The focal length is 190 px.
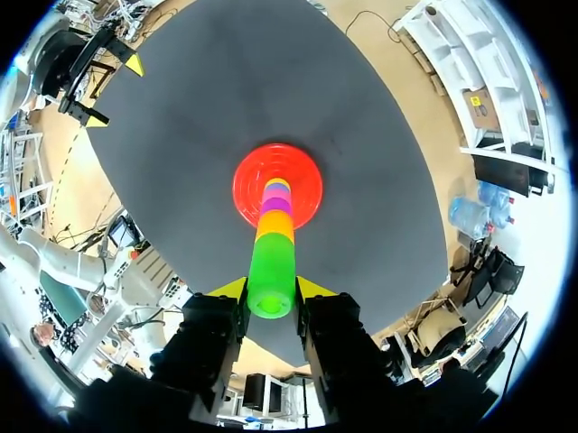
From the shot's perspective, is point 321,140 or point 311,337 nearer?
point 311,337

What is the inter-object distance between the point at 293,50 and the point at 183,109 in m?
0.256

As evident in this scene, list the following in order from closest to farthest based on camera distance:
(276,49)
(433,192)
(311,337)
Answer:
(311,337), (276,49), (433,192)

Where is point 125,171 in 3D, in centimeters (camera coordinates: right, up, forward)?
(-37.9, 9.7, 35.9)

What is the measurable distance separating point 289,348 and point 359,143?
2.095 ft

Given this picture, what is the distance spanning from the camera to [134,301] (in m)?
0.415

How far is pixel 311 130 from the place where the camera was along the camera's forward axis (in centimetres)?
33.8

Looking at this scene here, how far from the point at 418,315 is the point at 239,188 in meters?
1.978

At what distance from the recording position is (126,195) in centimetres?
37.6

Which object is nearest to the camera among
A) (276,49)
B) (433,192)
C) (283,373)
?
(276,49)

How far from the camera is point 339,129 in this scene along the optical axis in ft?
1.100

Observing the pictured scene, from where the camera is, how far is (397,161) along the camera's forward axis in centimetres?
34.8

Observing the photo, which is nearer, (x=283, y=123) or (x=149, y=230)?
(x=283, y=123)

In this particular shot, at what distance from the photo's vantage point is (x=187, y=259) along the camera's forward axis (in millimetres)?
424

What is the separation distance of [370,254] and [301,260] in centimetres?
17.1

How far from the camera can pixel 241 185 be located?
348 mm

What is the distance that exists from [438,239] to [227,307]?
0.581 metres

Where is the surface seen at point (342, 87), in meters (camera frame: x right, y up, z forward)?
(0.129, 0.245, 0.308)

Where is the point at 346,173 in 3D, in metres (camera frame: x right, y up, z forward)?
(0.137, 0.074, 0.361)

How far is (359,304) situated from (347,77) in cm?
56.9

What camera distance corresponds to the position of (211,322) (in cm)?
7.9

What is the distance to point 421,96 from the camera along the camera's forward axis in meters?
0.886
